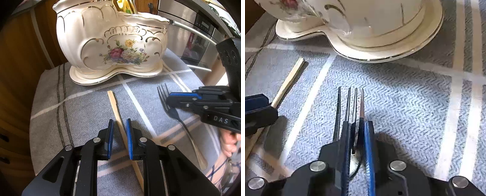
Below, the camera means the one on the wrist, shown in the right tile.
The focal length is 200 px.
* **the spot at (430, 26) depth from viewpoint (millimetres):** 130
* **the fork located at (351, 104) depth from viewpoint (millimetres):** 144
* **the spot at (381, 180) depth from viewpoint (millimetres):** 77
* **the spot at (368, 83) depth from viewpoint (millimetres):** 154
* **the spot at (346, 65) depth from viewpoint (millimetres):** 170
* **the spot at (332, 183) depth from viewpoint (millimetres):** 77
